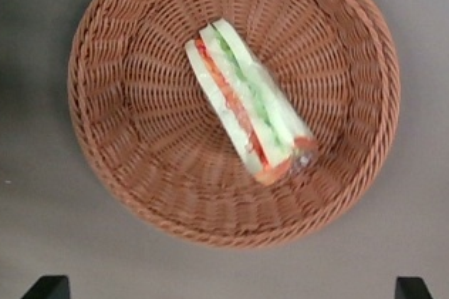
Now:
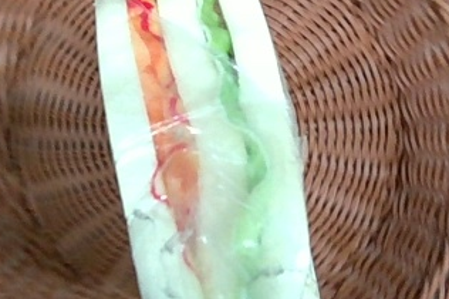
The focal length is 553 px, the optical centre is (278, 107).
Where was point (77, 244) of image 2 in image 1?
[163, 147]
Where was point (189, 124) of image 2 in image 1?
[246, 112]
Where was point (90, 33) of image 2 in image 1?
[171, 29]
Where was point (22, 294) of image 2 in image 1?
[136, 174]
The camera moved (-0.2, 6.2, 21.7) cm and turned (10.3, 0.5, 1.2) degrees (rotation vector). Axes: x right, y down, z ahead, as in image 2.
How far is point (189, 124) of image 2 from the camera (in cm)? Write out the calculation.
Same point in image 1: (246, 112)
Lens distortion: small
With the camera's turn undone = (246, 112) rotated by (-10.3, -0.5, -1.2) degrees = (242, 213)
Parallax in y = 213 - 124 = 89 px
Pixels from centre = 213 - 107 = 106 px
Depth = (focal length * move down - pixels from centre * move ahead) / parallax = (553 * 6.2 - 106 * 21.7) / 89 = (3428.6 - 2300.2) / 89 = 1128.4 / 89 = 12.7 cm
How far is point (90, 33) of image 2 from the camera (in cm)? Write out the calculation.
Same point in image 1: (171, 29)
Lens distortion: small
With the camera's turn undone = (171, 29) rotated by (-10.3, -0.5, -1.2) degrees = (166, 131)
Parallax in y = 131 - 33 = 98 px
Pixels from centre = 131 - 107 = 24 px
Depth = (focal length * move down - pixels from centre * move ahead) / parallax = (553 * 6.2 - 24 * 21.7) / 98 = (3428.6 - 520.8) / 98 = 2907.8 / 98 = 29.7 cm
